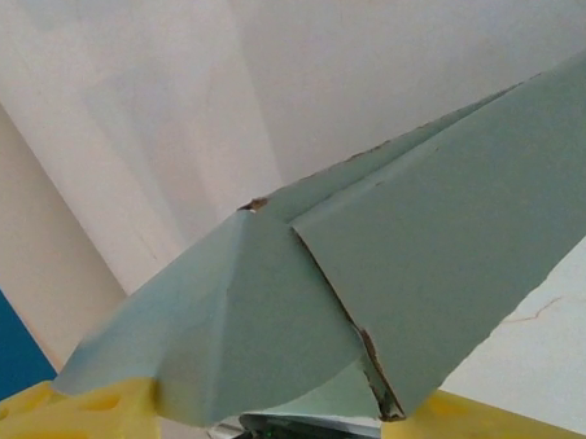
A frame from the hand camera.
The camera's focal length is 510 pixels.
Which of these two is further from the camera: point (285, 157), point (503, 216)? point (285, 157)
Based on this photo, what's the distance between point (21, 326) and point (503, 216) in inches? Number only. 28.5
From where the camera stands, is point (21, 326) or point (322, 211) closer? point (322, 211)
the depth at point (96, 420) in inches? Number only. 2.8
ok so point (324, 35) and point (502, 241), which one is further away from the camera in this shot point (324, 35)
